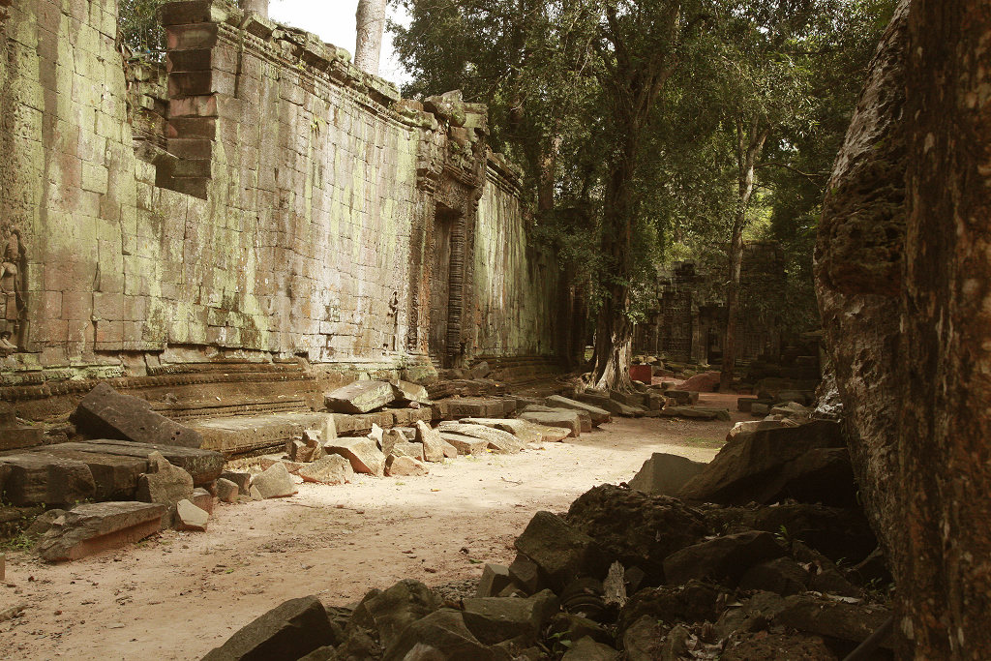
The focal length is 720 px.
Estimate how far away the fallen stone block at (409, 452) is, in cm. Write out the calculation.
Edges: (391, 450), (424, 457)
True span ≈ 38.6 cm
Span in pixels = √((424 − 391)² + (457 − 450)²) = 34 px
Depth = focal length × true span ÷ span in pixels = 720 × 38.6 ÷ 34 = 817.4 cm
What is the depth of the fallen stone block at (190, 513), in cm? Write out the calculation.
Edges: (177, 515), (209, 515)
True span ≈ 23.1 cm
Span in pixels = 209 − 177 = 32 px
Depth = focal length × true span ÷ span in pixels = 720 × 23.1 ÷ 32 = 519.8 cm
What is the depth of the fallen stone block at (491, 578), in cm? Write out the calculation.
Edges: (478, 582), (510, 582)
True span ≈ 15.8 cm
Span in pixels = 510 − 478 = 32 px
Depth = focal length × true span ÷ span in pixels = 720 × 15.8 ÷ 32 = 355.5 cm
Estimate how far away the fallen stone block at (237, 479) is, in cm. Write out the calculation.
Edges: (220, 476), (251, 476)
True span ≈ 26.1 cm
Span in pixels = 251 − 220 = 31 px
Depth = focal length × true span ÷ span in pixels = 720 × 26.1 ÷ 31 = 606.2 cm
